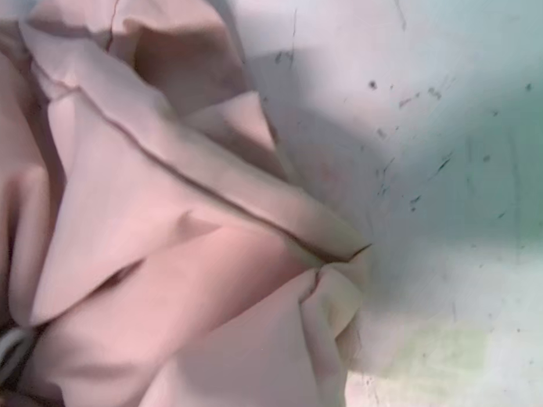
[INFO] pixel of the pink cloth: <180, 287>
